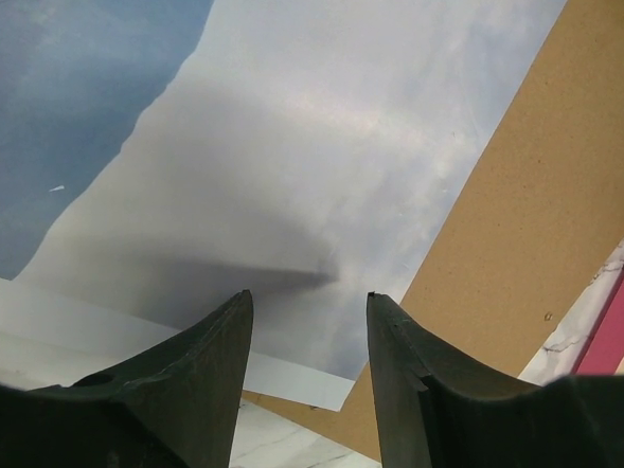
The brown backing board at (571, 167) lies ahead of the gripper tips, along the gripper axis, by 81 mm.
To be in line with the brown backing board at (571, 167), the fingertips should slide 126 mm right.
